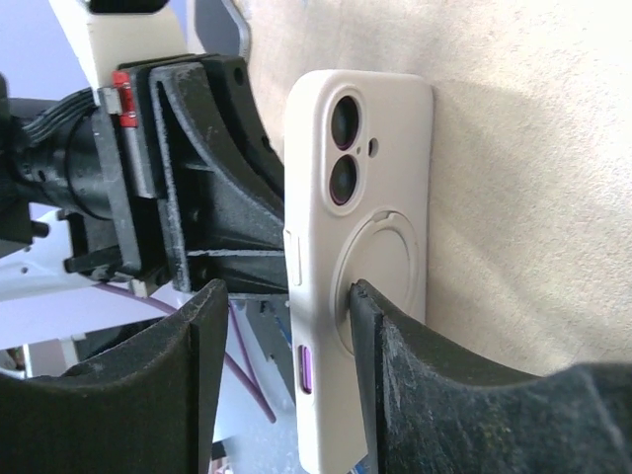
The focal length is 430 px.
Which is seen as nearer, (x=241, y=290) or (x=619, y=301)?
(x=619, y=301)

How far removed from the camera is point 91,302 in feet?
2.98

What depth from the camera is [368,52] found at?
0.674 feet

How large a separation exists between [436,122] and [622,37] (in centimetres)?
6.8

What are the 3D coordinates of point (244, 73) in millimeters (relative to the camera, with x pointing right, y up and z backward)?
(-32, 73, -191)

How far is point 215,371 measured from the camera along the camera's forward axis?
0.12 meters

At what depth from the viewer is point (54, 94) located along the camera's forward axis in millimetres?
548

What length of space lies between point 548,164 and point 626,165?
0.86 inches

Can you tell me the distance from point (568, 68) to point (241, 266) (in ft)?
0.46

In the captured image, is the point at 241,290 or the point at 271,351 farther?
the point at 271,351

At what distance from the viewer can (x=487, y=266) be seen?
15.9 centimetres

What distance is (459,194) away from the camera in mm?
167

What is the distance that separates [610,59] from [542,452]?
0.11m

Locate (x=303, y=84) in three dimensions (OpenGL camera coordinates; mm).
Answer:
(-4, 44, -124)

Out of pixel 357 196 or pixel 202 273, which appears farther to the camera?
pixel 202 273

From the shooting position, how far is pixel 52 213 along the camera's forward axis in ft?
1.14

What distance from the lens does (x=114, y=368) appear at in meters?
0.07

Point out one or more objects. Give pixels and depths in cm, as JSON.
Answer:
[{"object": "white case", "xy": [370, 188], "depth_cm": 14.6}]
